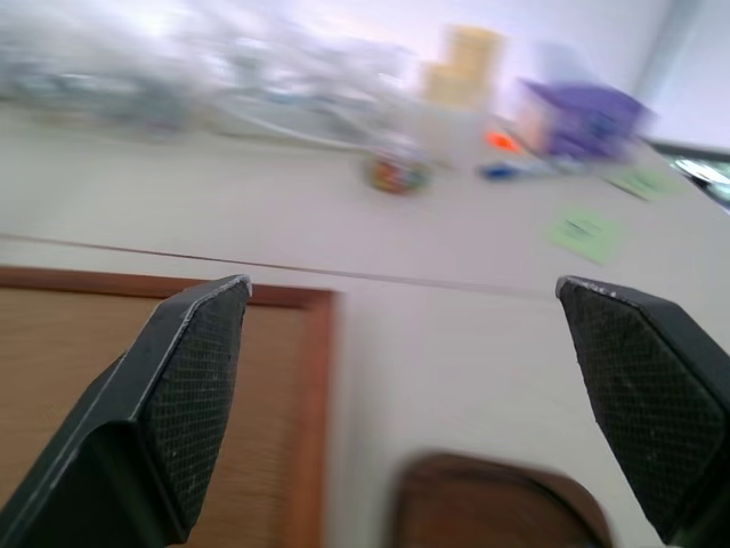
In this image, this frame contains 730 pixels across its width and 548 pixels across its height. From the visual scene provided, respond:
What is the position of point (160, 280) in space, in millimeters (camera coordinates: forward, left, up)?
(280, 124, -3)

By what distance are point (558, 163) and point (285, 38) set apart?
0.322 m

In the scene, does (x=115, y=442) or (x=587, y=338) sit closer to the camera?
(x=115, y=442)

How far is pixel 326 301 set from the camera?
280 millimetres

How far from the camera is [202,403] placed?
0.238 feet

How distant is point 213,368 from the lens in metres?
0.078

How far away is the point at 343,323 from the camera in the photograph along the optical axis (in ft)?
0.901

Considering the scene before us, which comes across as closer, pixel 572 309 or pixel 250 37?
pixel 572 309

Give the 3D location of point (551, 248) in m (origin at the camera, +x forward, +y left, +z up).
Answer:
(0.373, -0.160, 0.022)

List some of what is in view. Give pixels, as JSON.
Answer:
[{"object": "tray", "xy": [502, 502]}]

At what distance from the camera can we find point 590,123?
0.486 metres

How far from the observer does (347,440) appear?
20.9cm

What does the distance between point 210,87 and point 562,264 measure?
14.77 inches

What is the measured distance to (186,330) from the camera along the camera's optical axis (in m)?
0.069

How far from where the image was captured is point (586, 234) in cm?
39.7

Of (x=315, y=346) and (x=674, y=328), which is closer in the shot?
(x=674, y=328)

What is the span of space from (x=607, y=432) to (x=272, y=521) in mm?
137

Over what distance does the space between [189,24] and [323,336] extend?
1.224 ft
